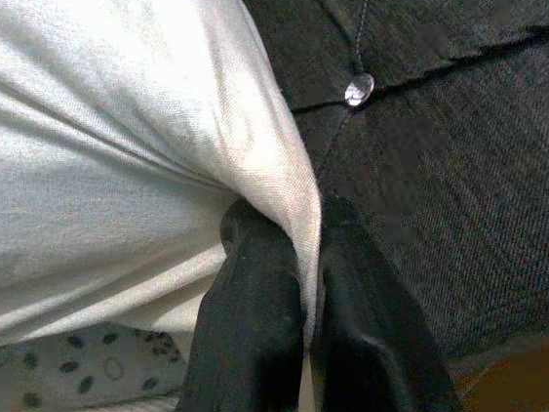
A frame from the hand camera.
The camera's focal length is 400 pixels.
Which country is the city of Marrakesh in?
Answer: Marrakesh is in Morocco.
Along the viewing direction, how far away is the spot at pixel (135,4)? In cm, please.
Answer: 8.4 centimeters
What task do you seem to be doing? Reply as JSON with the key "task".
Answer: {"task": "gripping and moving a piece of white cloth"}
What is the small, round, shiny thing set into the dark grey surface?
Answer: It looks like a shiny decorative button.
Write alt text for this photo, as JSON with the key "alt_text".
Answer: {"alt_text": "Black gripper fingers pinching the edge of a white cloth in front of a dark fabric surface with a shiny button"}
